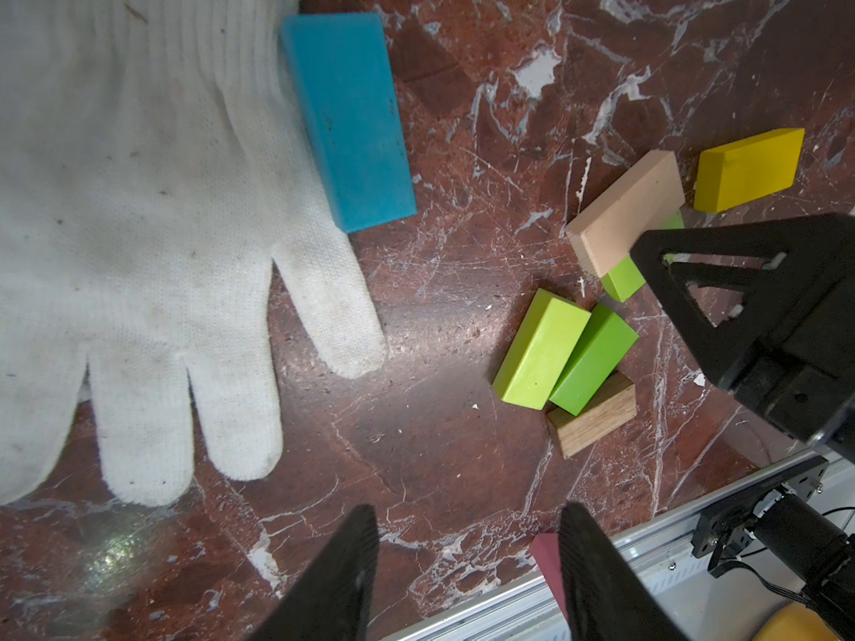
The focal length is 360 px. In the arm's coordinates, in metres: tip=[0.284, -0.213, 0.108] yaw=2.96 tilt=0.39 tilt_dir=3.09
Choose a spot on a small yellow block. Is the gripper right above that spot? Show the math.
Small yellow block: at (746, 170)
Going straight down, the gripper lands at: (394, 349)
Offset right in the image ≈ 0.195 m
Offset up in the image ≈ 0.073 m
Image right, in the arm's axes = (cos(yaw), sin(yaw)) = (cos(2.96), sin(2.96)) = (-0.984, 0.181)
Image up, in the arm's axes = (-sin(yaw), cos(yaw)) = (-0.181, -0.984)
Move = offset right · image right + offset up · image up = 0.195 · (-0.984, 0.181) + 0.073 · (-0.181, -0.984) = (-0.205, -0.037) m
New position = tip + move = (0.284, -0.213) + (-0.205, -0.037) = (0.079, -0.250) m
Distance to move = √((-0.205)² + (-0.037)²) = 0.208 m
Lined up (within 0.02 m)? 0.208 ≥ 0.02, so no
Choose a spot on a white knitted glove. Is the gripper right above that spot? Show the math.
White knitted glove: at (141, 185)
Going straight down, the gripper lands at: (394, 349)
Offset right in the image ≈ -0.076 m
Offset up in the image ≈ 0.075 m
Image right, in the arm's axes = (cos(yaw), sin(yaw)) = (cos(2.96), sin(2.96)) = (-0.984, 0.181)
Image up, in the arm's axes = (-sin(yaw), cos(yaw)) = (-0.181, -0.984)
Move = offset right · image right + offset up · image up = -0.076 · (-0.984, 0.181) + 0.075 · (-0.181, -0.984) = (0.061, -0.088) m
New position = tip + move = (0.284, -0.213) + (0.061, -0.088) = (0.345, -0.301) m
Distance to move = √(0.061² + (-0.088)²) = 0.107 m
Lined up (within 0.02 m)? 0.107 ≥ 0.02, so no
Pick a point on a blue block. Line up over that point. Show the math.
Blue block: at (337, 54)
Going straight down, the gripper lands at: (394, 349)
Offset right in the image ≈ -0.012 m
Offset up in the image ≈ 0.110 m
Image right, in the arm's axes = (cos(yaw), sin(yaw)) = (cos(2.96), sin(2.96)) = (-0.984, 0.181)
Image up, in the arm's axes = (-sin(yaw), cos(yaw)) = (-0.181, -0.984)
Move = offset right · image right + offset up · image up = -0.012 · (-0.984, 0.181) + 0.110 · (-0.181, -0.984) = (-0.008, -0.110) m
New position = tip + move = (0.284, -0.213) + (-0.008, -0.110) = (0.276, -0.323) m
Distance to move = √((-0.008)² + (-0.110)²) = 0.110 m
Lined up already (within 0.02 m)? 0.110 ≥ 0.02, so no
